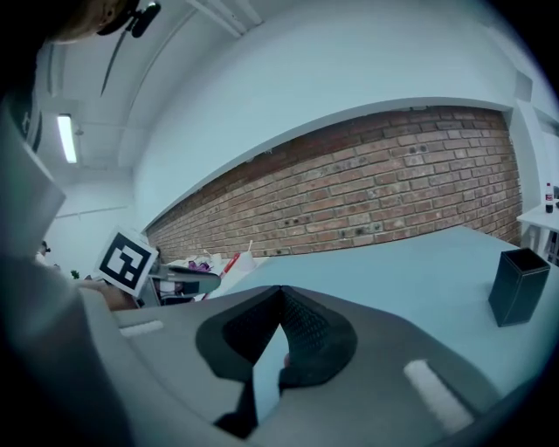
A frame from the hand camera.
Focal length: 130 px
- Measure point x=229, y=185 to point x=209, y=238, straight line.
A. 104 centimeters
B. 55 centimeters
- B
- depth of point x=251, y=260
A. 71 centimeters
B. 156 centimeters
C. 341 centimeters
D. 749 centimeters
- A
- Find which of point x=327, y=253 and point x=173, y=182 lies farther from the camera.
A. point x=327, y=253
B. point x=173, y=182
- B
